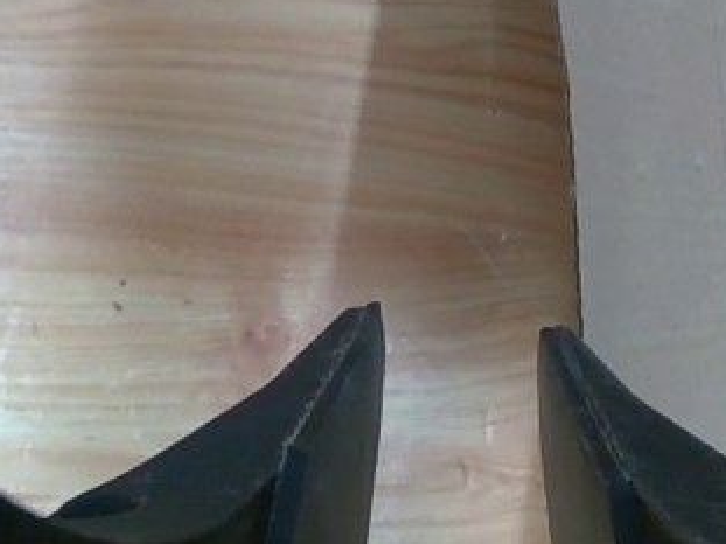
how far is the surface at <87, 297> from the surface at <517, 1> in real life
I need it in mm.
110
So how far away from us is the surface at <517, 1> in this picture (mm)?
197
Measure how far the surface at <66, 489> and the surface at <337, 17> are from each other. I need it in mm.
114
